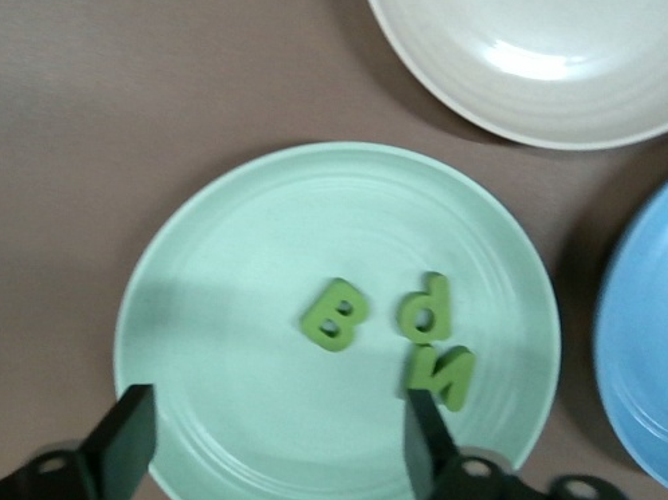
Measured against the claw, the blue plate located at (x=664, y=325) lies right.
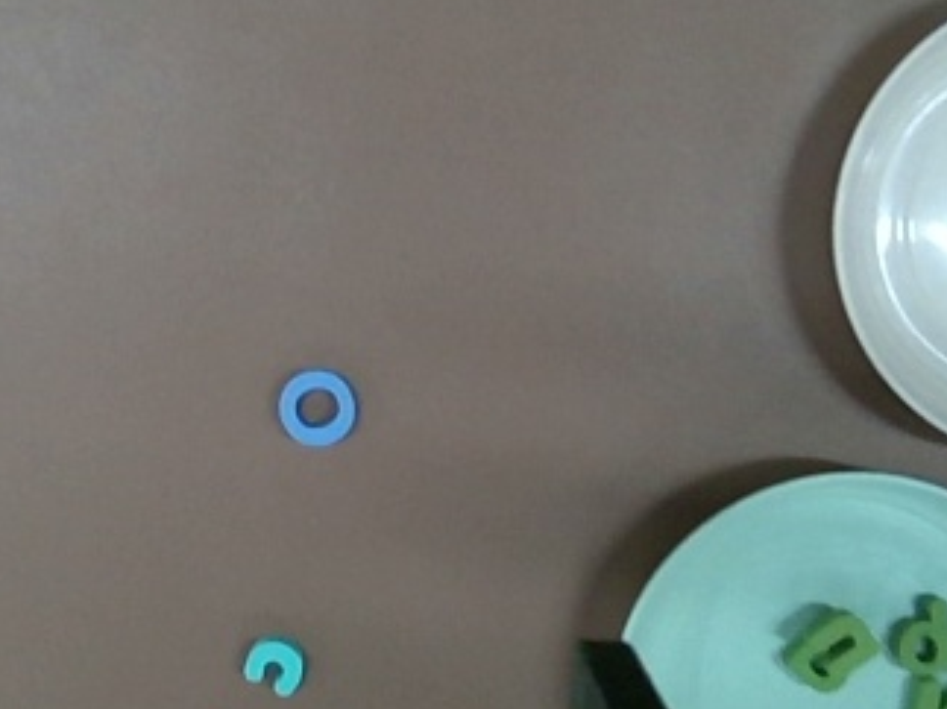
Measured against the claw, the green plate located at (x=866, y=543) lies right.
